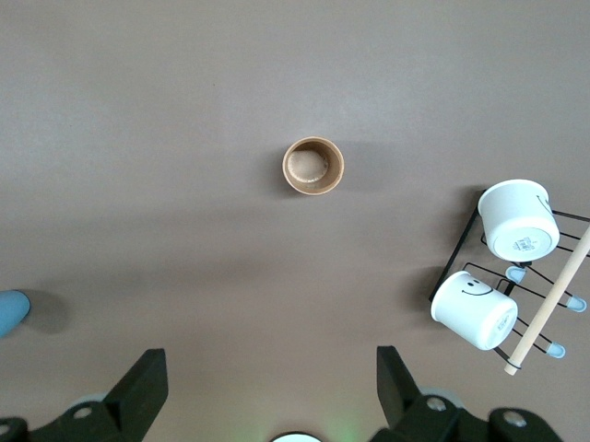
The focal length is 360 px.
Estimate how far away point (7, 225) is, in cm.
61.4
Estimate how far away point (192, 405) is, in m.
0.696
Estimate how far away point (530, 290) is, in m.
0.633
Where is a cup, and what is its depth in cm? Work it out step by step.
Pixel: (480, 313)
Endpoints: (458, 334), (489, 286)
Size in the image = sqrt((489 - 458)^2 + (334 - 286)^2) = 57 px
Real size ≈ 8.4 cm
Depth = focal length * real size / size in the image = 360 * 8.4 / 57 = 53.1 cm
